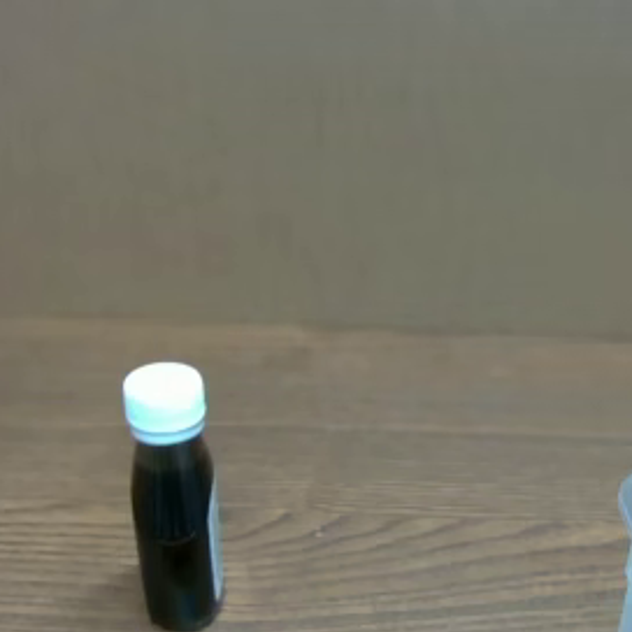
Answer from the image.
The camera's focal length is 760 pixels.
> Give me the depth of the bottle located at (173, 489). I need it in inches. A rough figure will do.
11in.
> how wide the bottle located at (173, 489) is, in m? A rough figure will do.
0.03m.
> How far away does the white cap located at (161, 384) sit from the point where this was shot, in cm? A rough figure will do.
28cm.
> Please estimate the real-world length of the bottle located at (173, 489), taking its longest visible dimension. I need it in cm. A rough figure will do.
12cm.
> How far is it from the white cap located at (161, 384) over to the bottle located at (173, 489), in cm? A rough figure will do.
4cm.
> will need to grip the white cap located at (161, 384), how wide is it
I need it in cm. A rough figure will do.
3cm.
